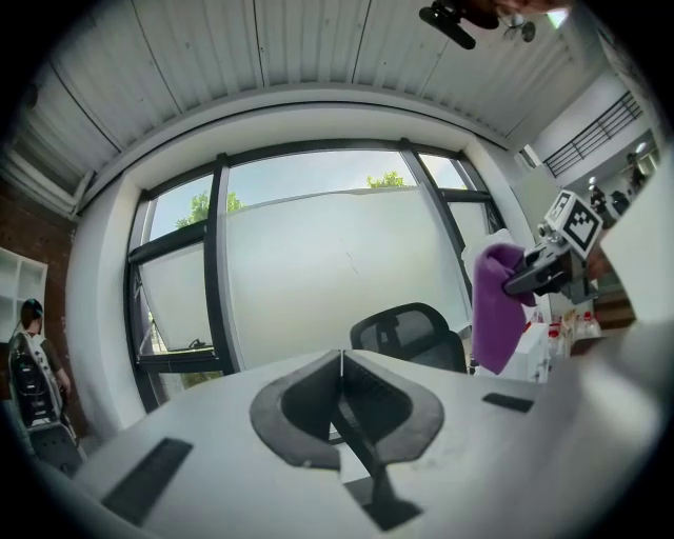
1. Depth to the spot at pixel <241, 352>, please. [cm]
80.7
2. Between the spot at pixel <462, 161> and the spot at pixel <303, 308>, which is further from where the shot was taken?
spot at pixel <462, 161>
3. Need depth of the spot at pixel <422, 280> from the camera. [cm]
103.9
